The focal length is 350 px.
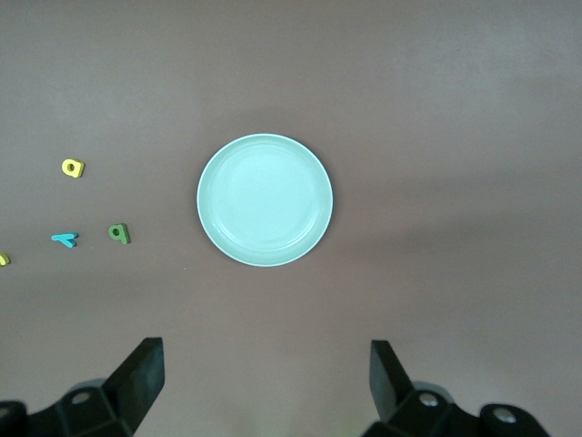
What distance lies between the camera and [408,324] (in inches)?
23.52

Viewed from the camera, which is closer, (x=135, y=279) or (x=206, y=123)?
(x=206, y=123)

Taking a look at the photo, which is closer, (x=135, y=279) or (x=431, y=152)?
(x=431, y=152)

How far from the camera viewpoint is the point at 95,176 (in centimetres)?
52.4

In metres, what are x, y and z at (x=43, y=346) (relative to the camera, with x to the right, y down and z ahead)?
(-0.424, 0.214, 0.590)

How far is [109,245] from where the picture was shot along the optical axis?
1.808 feet

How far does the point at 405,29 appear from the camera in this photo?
1.600ft

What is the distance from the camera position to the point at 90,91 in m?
0.49

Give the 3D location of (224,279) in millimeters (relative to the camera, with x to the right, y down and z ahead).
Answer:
(-112, 96, 570)

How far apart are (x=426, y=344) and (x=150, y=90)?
60.1cm

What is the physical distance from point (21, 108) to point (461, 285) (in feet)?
2.38

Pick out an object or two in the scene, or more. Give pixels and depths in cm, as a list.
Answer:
- green plate [265, 200]: 53.6 cm

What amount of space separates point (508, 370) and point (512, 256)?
216mm

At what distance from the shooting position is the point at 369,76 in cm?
50.1

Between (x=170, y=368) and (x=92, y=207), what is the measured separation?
0.30m

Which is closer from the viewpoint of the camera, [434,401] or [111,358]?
[434,401]

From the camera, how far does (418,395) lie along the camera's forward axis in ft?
0.35

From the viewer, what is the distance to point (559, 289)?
587 millimetres
